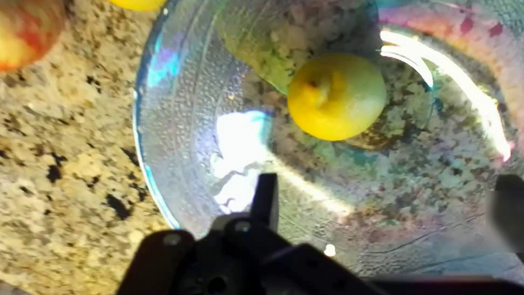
Horizontal position check: is the lemon at column 335, row 94 right or left of the bowl at column 506, row 43 in the image?
[a] right
[b] left
b
In the frame, which way do you look from the bowl at column 506, row 43 to find the lemon at column 335, row 94: down or up?
[a] down
[b] up
a
In terms of width, is the lemon at column 335, row 94 smaller than 0.03 meters?
[a] No
[b] Yes
a
